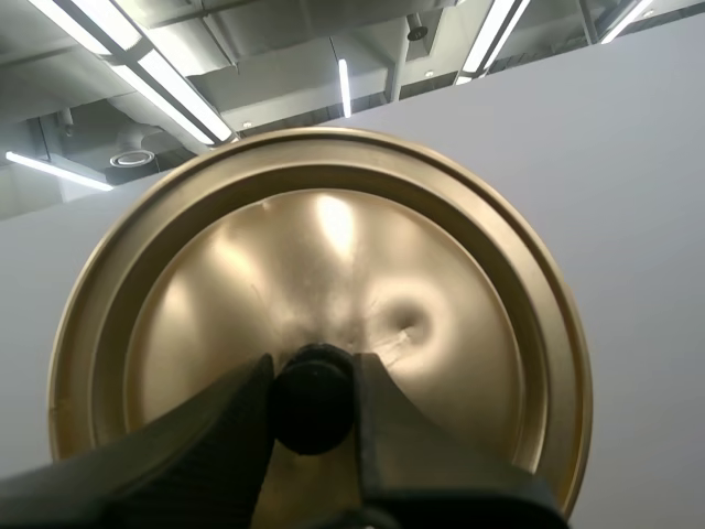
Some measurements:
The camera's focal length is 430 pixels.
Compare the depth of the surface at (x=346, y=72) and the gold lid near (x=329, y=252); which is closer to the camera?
gold lid near (x=329, y=252)
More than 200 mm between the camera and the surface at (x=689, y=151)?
yes
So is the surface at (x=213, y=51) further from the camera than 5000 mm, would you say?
no
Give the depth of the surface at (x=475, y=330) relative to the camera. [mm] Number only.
142
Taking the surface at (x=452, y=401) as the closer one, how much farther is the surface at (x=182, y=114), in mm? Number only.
2008
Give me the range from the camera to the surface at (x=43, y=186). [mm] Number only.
2478
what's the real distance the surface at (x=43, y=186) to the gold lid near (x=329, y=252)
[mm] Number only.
3006
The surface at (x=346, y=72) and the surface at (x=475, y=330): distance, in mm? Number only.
2717
